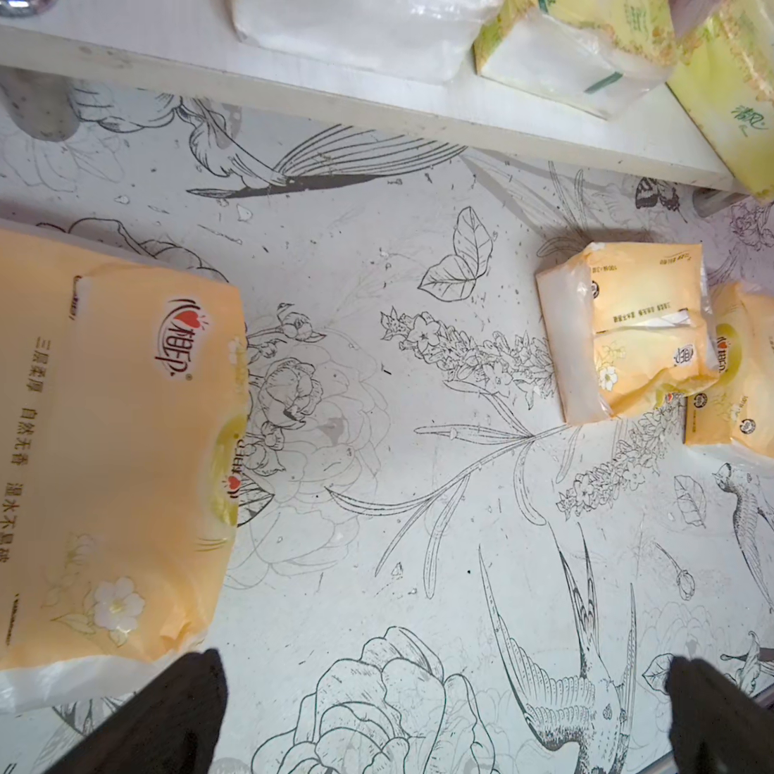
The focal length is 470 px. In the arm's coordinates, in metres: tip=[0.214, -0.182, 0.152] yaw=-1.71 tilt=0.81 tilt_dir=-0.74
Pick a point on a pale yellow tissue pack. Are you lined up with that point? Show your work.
Pale yellow tissue pack: at (15, 508)
Going straight down, the gripper lands at: (288, 582)
Gap right in the image ≈ -0.088 m
Gap up in the image ≈ 0.031 m
Image right, in the arm's axes = (cos(yaw), sin(yaw)) = (cos(-1.71), sin(-1.71)) = (-0.139, -0.990)
Image up, in the arm's axes = (-sin(yaw), cos(yaw)) = (0.990, -0.139)
Move = gap right * image right + gap up * image up = -0.088 * (-0.139, -0.990) + 0.031 * (0.990, -0.139) = (0.043, 0.083) m
Goal = tip + move = (0.214, -0.182) + (0.043, 0.083) = (0.257, -0.099) m
Length of the move = sqrt(0.043^2 + 0.083^2) = 0.093 m
Lined up (within 0.02 m)? 0.093 >= 0.02, so no
